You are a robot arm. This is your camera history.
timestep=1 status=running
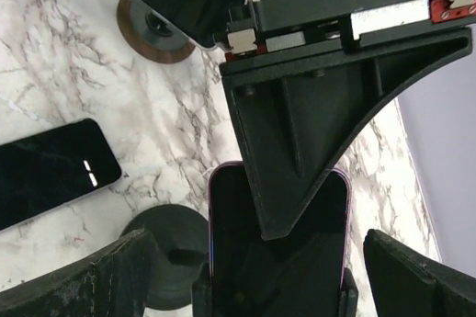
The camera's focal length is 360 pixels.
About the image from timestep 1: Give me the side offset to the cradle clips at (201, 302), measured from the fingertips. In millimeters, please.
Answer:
32 left
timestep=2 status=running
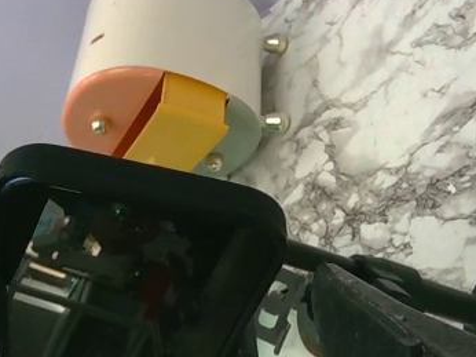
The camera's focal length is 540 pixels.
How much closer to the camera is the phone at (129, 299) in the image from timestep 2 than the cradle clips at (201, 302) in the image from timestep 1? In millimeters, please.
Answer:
33
